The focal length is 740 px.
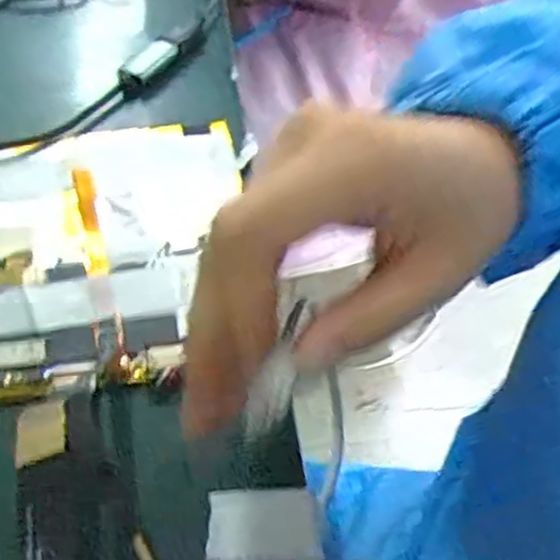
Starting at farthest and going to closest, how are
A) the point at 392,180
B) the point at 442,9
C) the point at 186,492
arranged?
1. the point at 442,9
2. the point at 186,492
3. the point at 392,180

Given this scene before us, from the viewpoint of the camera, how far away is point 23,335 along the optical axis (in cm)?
24.6

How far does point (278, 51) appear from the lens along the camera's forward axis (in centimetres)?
67.4

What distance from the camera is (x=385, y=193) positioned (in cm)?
18.5

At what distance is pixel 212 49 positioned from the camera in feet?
1.193

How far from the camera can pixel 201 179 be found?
0.303 m

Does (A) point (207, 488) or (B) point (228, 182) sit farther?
(B) point (228, 182)

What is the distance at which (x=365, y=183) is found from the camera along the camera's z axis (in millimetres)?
183

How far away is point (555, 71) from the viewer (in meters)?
0.229

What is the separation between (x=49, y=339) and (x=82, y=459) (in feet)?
0.146

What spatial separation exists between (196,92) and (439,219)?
198mm

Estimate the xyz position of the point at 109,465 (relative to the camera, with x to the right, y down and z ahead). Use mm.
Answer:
(-53, 57, 225)

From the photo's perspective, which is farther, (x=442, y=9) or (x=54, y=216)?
(x=442, y=9)

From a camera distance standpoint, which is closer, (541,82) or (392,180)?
(392,180)

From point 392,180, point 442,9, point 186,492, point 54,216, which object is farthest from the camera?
point 442,9

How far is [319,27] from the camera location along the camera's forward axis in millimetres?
680

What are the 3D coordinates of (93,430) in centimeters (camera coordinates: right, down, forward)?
(-5.9, 4.8, 23.1)

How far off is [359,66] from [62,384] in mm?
526

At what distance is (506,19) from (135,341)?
0.166 meters

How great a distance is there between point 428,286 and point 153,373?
9.6 centimetres

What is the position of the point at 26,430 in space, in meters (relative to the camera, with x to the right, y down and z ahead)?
(-0.069, 0.041, 0.197)

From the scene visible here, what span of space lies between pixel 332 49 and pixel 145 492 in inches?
21.78

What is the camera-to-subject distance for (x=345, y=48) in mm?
688
